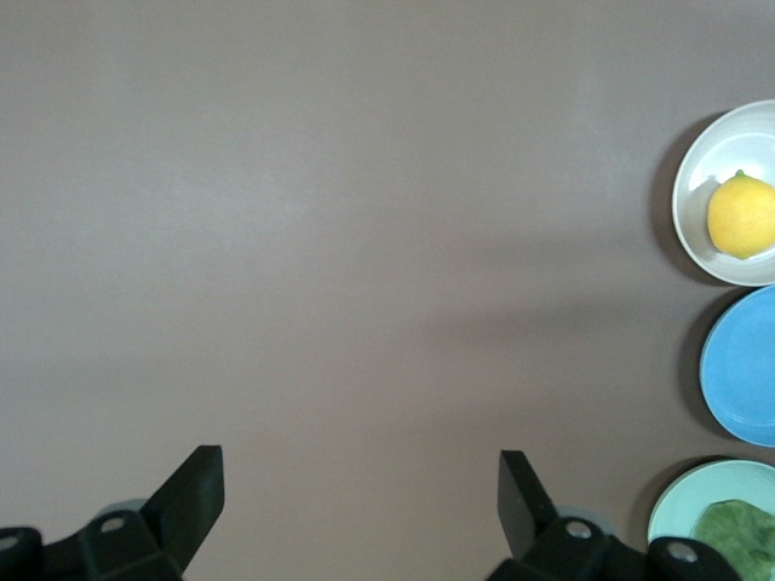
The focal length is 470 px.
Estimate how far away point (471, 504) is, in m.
0.582
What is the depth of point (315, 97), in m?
0.510
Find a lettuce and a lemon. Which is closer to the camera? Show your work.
Lettuce: at (736, 533), depth ≈ 56.7 cm
Lemon: at (742, 217), depth ≈ 47.5 cm
Compare the depths: 47.5 < 56.7
Closer: lemon
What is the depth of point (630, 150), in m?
0.522
